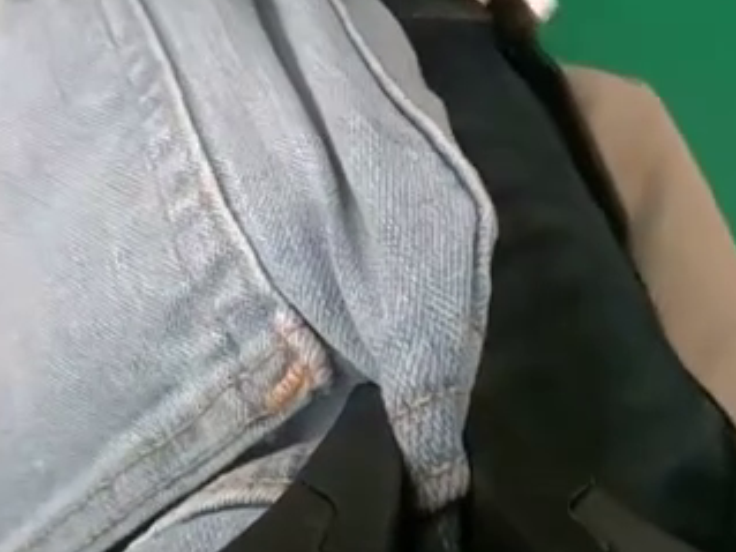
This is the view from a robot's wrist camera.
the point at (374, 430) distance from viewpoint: 3 inches
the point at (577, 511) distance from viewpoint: 3 inches
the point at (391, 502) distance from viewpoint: 3 inches
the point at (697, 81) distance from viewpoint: 13 inches
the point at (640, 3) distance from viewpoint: 14 inches
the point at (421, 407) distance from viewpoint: 4 inches
